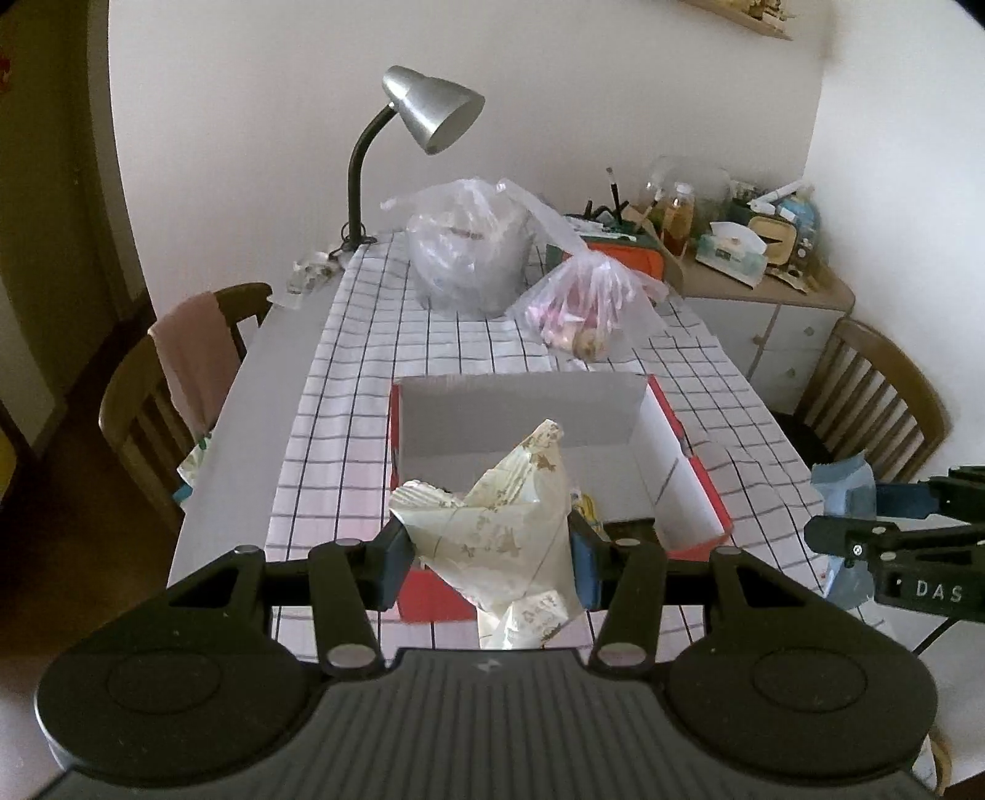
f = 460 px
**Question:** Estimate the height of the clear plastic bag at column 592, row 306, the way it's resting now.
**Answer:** The clear plastic bag at column 592, row 306 stands 141 mm high.

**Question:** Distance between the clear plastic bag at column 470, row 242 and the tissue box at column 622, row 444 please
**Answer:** From the clear plastic bag at column 470, row 242 to the tissue box at column 622, row 444 it is 379 mm.

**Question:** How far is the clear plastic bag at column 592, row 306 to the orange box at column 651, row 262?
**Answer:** Measured point to point, the clear plastic bag at column 592, row 306 and the orange box at column 651, row 262 are 158 mm apart.

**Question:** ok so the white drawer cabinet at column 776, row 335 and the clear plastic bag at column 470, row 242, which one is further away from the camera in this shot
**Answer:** Between the white drawer cabinet at column 776, row 335 and the clear plastic bag at column 470, row 242, the more distant from the lens is the white drawer cabinet.

